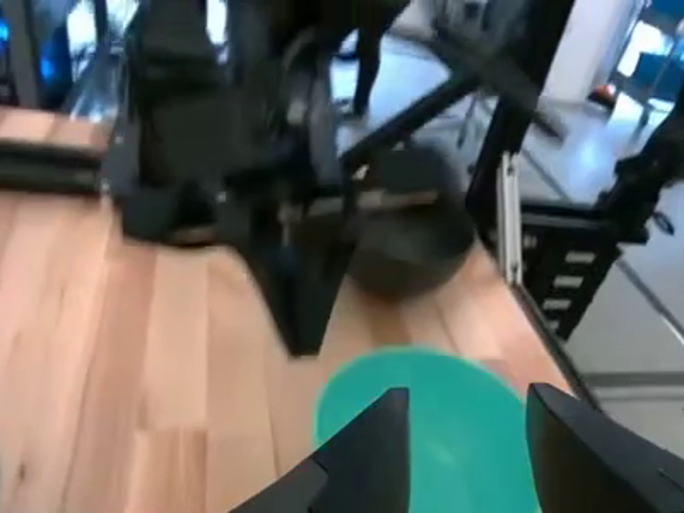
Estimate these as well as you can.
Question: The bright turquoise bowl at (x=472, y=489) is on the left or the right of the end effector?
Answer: right

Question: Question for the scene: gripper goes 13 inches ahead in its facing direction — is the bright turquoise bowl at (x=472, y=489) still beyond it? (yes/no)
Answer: No.

